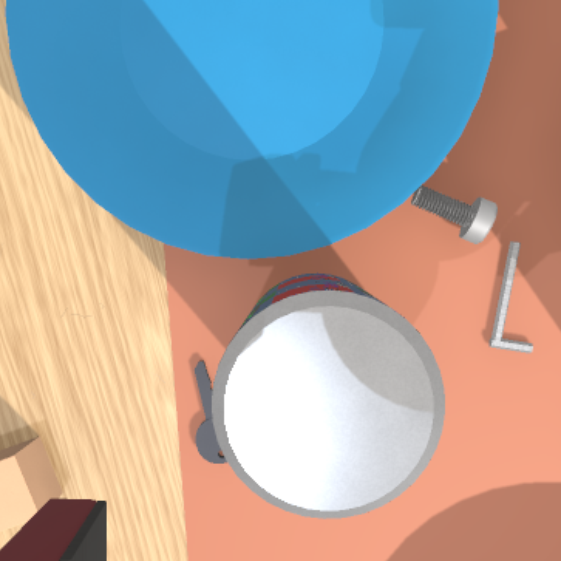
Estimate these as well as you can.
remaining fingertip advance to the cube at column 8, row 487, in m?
Around 0.152 meters to go.
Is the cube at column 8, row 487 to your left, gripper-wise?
Yes
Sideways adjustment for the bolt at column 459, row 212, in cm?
6.5 centimeters right or so.
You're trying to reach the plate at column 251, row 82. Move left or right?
Left.
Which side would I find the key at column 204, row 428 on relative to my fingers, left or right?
It's left for the key at column 204, row 428.
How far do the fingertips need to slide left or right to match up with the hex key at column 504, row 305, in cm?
8.9 centimeters right or so.
